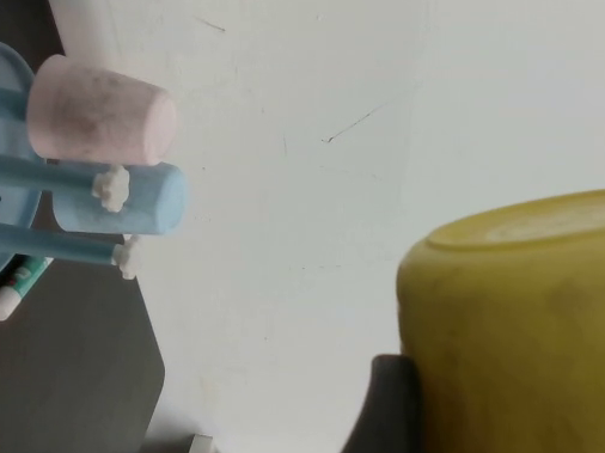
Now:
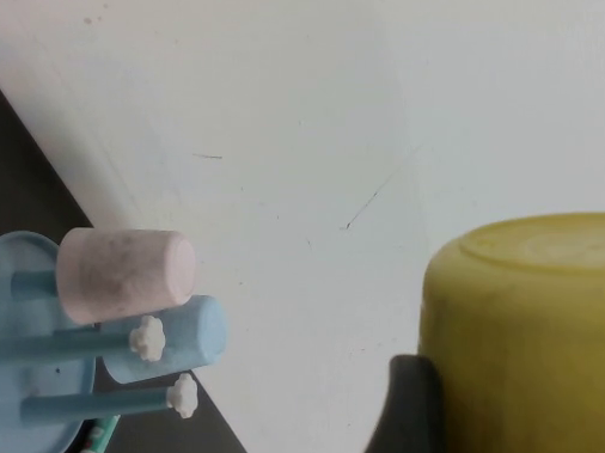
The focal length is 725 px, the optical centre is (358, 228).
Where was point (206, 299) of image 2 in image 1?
[173, 169]
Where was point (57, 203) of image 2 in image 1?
[40, 27]
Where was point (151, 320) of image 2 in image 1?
[120, 169]
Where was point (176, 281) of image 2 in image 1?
[153, 139]
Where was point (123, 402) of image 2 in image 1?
[64, 245]
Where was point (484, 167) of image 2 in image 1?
[484, 122]
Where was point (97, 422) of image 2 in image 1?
[26, 262]
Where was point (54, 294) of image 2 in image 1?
[19, 116]
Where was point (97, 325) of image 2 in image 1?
[53, 162]
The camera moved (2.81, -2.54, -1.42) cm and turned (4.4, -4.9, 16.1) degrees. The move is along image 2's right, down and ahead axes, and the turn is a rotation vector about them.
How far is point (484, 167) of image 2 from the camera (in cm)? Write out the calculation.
Match in image 1: (484, 122)
Lens distortion: small
Corrected for the turn = (484, 122) rotated by (-4.4, 4.9, -16.1) degrees = (519, 137)
Disparity in x = 519 - 484 = 35 px
Pixels from centre = 519 - 358 = 161 px
Depth = (focal length * move right - pixels from centre * move ahead) / disparity = (725 * 2.81 - 161 * (-1.42)) / 35 = (2037.25 - (-228.62)) / 35 = 2265.87 / 35 = 64.7 cm
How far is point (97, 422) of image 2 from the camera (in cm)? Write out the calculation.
Match in image 1: (26, 262)
Lens distortion: small
Corrected for the turn = (26, 262) rotated by (-4.4, 4.9, -16.1) degrees = (124, 396)
Disparity in x = 124 - 97 = 27 px
Pixels from centre = 124 - 358 = -234 px
Depth = (focal length * move right - pixels from centre * move ahead) / disparity = (725 * 2.81 - (-234) * (-1.42)) / 27 = (2037.25 - 332.28) / 27 = 1704.97 / 27 = 63.1 cm
